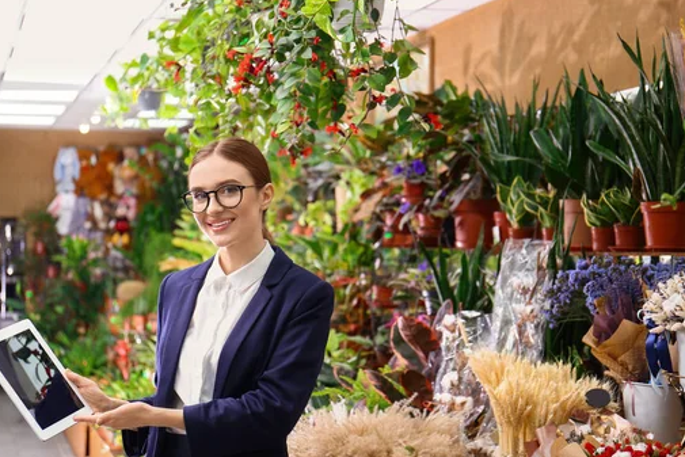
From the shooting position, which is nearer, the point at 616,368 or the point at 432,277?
the point at 616,368

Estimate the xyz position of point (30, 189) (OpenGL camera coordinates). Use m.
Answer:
(-3.57, 0.45, -11.68)

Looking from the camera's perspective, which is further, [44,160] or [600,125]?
[44,160]

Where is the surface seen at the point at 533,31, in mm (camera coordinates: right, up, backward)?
(915, 941, -4942)

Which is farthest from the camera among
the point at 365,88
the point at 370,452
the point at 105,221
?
the point at 105,221

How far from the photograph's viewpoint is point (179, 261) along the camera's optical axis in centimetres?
760

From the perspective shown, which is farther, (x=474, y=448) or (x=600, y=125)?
(x=600, y=125)

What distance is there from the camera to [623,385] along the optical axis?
289 centimetres

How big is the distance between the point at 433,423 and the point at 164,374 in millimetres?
1043

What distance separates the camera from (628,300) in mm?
2983

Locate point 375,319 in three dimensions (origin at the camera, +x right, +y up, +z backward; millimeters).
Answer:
(169, -473, -5342)

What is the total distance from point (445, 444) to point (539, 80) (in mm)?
2482

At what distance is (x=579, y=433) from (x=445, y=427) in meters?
0.49

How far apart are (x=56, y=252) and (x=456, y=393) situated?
880 cm

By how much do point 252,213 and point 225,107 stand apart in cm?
177

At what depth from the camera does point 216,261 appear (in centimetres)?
225

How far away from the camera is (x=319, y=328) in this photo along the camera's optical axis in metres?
2.10

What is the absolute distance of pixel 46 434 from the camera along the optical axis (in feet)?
6.66

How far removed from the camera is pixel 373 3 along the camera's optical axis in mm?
3392

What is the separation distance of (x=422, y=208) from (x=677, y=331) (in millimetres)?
2215

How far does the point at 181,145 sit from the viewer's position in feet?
34.3

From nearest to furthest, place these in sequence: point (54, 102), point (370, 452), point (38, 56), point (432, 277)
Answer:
1. point (370, 452)
2. point (432, 277)
3. point (38, 56)
4. point (54, 102)

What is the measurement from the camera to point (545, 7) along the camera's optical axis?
4827 millimetres
